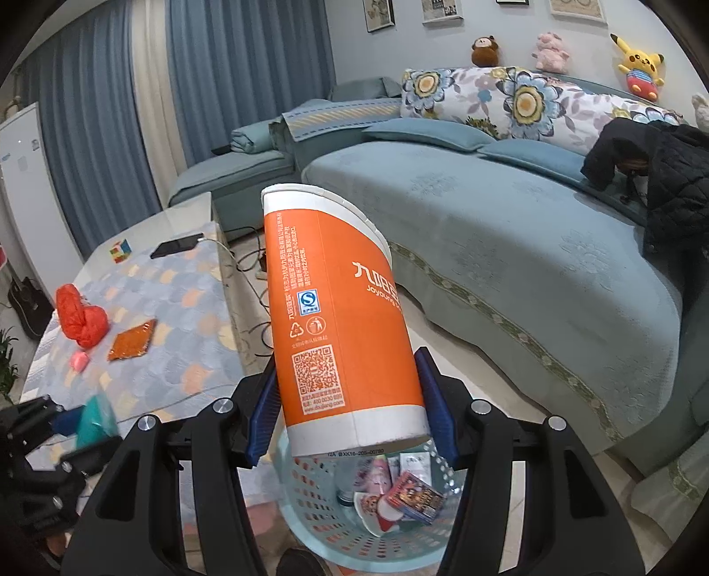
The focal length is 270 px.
depth of the orange wrapper at (132, 341) (cm):
34.7
nearest pick (the quilted table at (177, 336), the phone at (175, 246)):
quilted table
the point at (163, 171) observed depth (cm):
172.2
camera range to the puzzle cube at (120, 250) (cm):
65.0
measured depth of the basket at (309, 492) (cm):
29.6
